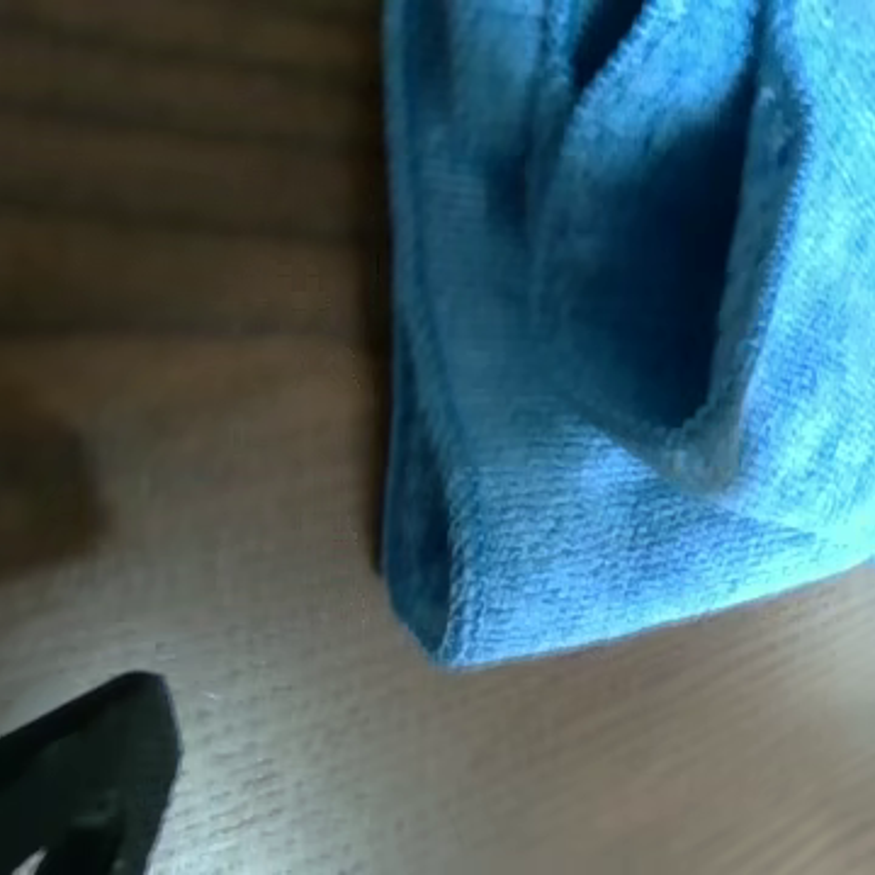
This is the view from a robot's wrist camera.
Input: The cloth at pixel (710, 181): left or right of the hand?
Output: right
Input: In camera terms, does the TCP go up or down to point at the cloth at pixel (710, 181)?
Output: up
